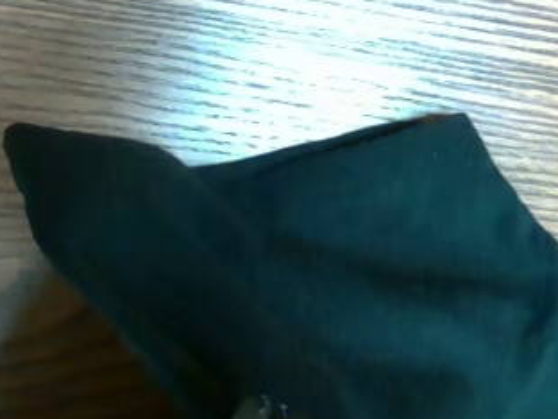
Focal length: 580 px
**Work out how far point (415, 366) is from the camera's viewpoint. Give it in cm. A rough figure will do.**
About 21 centimeters

**What distance separates point (347, 110) from the camera in cm? A rough figure will do.**
About 20 centimeters

**What's the z-distance of point (544, 335) from the camera in cm? A rough figure will do.**
About 22 centimeters

**For this image, is point (238, 231) less than 8 centimeters away from the camera? Return a boolean.**
False

**depth from camera for point (385, 163)
Give it in cm. A rough figure will do.**
About 20 centimeters

